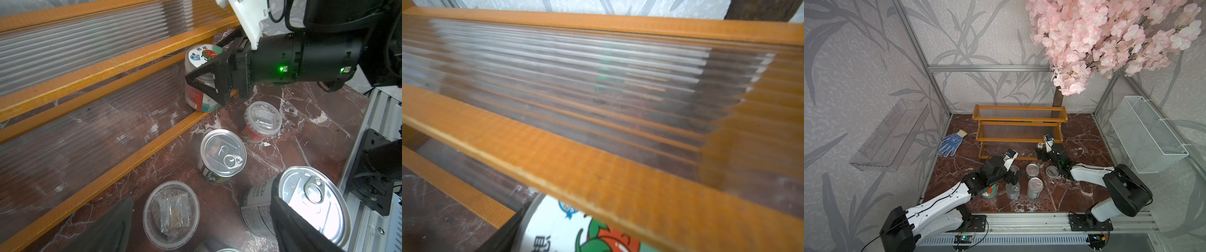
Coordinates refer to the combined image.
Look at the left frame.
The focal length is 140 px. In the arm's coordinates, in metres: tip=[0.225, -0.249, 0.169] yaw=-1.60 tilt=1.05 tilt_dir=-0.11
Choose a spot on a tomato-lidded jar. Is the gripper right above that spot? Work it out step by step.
Tomato-lidded jar: pixel (195, 61)
Going straight down, the gripper lands at: (189, 213)
Offset right in the image ≈ -0.002 m
Offset up in the image ≈ 0.196 m
Image right, in the arm's axes = (cos(yaw), sin(yaw)) = (cos(-1.60), sin(-1.60)) = (-0.029, -1.000)
Image up, in the arm's axes = (-sin(yaw), cos(yaw)) = (1.000, -0.029)
Move = offset right · image right + offset up · image up = -0.002 · (-0.029, -1.000) + 0.196 · (1.000, -0.029) = (0.196, -0.004) m
New position = tip + move = (0.225, -0.249) + (0.196, -0.004) = (0.421, -0.253) m
Length of the move = √(0.196² + (-0.004)²) = 0.196 m
Lined up (within 0.02 m)? 0.196 ≥ 0.02, so no
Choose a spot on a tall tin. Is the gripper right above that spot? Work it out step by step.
Tall tin: pixel (304, 195)
Going straight down, the gripper lands at: (189, 213)
Offset right in the image ≈ 0.122 m
Offset up in the image ≈ 0.014 m
Image right, in the arm's axes = (cos(yaw), sin(yaw)) = (cos(-1.60), sin(-1.60)) = (-0.029, -1.000)
Image up, in the arm's axes = (-sin(yaw), cos(yaw)) = (1.000, -0.029)
Move = offset right · image right + offset up · image up = 0.122 · (-0.029, -1.000) + 0.014 · (1.000, -0.029) = (0.010, -0.122) m
New position = tip + move = (0.225, -0.249) + (0.010, -0.122) = (0.235, -0.371) m
Length of the move = √(0.010² + (-0.122)²) = 0.122 m
Lined up (within 0.02 m)? 0.122 ≥ 0.02, so no
